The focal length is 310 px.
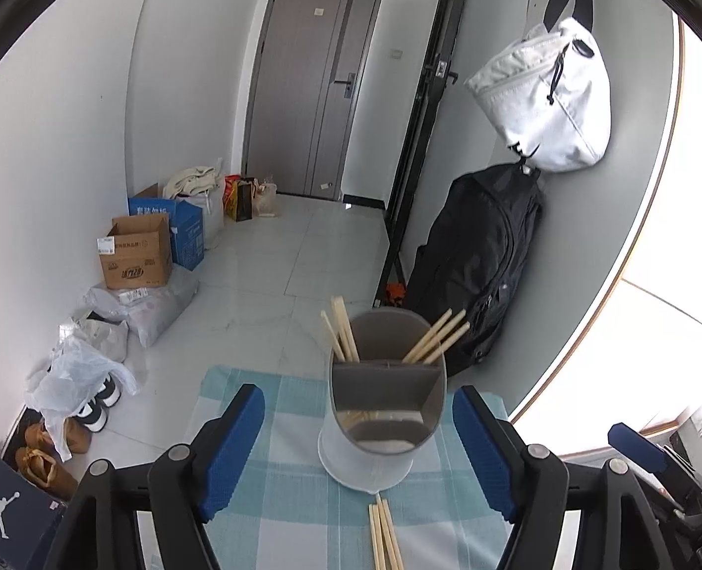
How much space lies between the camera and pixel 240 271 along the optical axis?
4.512ft

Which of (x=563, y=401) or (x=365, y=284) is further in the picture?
(x=365, y=284)

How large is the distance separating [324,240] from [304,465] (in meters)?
1.58

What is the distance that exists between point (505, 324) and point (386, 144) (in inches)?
80.91

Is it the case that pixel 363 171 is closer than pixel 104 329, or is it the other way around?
pixel 104 329

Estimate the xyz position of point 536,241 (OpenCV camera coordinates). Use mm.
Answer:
(345, -89, 495)

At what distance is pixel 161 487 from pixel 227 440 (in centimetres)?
2.6

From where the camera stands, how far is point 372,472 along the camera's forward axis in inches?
10.04

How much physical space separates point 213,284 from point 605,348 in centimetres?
136.2

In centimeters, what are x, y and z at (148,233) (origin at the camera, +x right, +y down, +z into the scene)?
(-67.6, -18.9, 85.6)

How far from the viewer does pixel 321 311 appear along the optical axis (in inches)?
48.60

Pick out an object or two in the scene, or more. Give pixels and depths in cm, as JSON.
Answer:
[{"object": "black backpack", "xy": [477, 258], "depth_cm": 47.9}, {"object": "blue checked tablecloth", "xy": [278, 545], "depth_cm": 21.3}]

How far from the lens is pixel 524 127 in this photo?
0.36m

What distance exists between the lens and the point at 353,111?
82.85 inches

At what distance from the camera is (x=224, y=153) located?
2.06 metres

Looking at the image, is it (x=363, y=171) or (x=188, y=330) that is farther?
(x=363, y=171)

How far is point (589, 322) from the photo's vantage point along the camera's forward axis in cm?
35.6

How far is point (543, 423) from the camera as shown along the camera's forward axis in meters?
0.49
